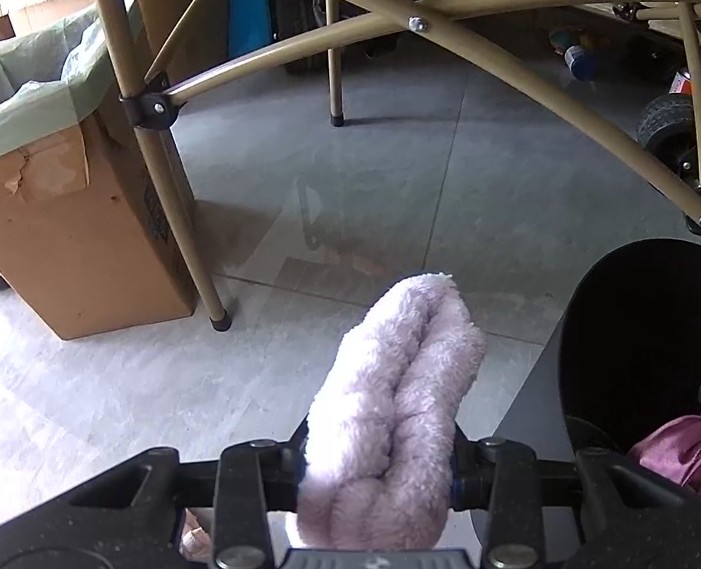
* **cardboard box position in the image:** (x=64, y=217)
* **round black bin position in the image:** (x=651, y=339)
* **camera-to-spot at (x=565, y=270) distance:** 58.0cm.
* **camera-to-spot at (x=218, y=95) distance:** 86.9cm.
* **fluffy pale-lilac cloth (x, y):** (x=395, y=402)
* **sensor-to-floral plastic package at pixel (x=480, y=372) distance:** Can't see any floral plastic package.
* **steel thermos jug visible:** False.
